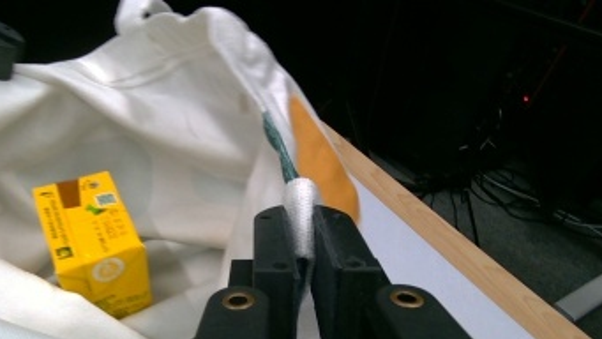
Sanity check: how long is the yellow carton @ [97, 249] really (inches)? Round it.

About 3 inches.

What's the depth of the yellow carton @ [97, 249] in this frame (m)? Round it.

About 0.18 metres.

